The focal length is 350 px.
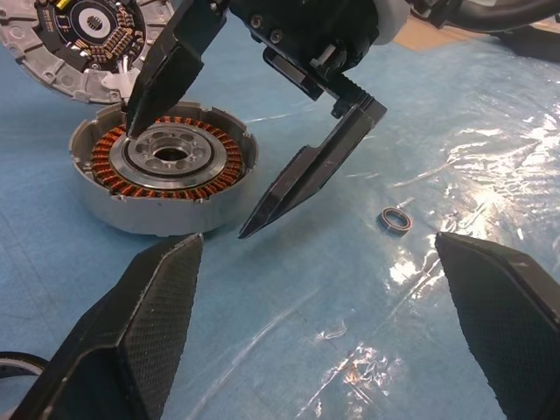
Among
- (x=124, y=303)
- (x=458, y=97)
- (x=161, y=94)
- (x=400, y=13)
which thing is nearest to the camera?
(x=124, y=303)

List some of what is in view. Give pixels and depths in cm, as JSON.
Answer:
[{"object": "motor housing", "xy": [161, 176], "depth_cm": 17.5}]

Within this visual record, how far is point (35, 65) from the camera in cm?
17.7

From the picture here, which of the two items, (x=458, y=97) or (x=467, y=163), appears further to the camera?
(x=458, y=97)

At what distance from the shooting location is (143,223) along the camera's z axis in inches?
6.53

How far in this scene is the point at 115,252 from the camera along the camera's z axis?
18.1 centimetres

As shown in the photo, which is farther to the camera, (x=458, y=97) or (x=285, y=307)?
(x=458, y=97)

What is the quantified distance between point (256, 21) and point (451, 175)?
21.7 cm

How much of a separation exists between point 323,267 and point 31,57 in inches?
7.55

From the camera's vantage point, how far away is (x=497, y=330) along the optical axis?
7.4 cm

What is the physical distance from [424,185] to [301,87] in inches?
6.08

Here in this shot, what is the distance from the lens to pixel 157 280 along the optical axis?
72 millimetres

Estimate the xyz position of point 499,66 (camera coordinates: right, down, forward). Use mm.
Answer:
(352, -236, 548)

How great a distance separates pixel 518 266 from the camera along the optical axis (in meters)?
0.072

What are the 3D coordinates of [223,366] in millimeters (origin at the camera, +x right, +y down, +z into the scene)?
(-25, 67, 149)

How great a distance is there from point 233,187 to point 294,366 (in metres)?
0.091

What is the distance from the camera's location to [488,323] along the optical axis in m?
0.078

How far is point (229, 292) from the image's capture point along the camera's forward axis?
175 millimetres
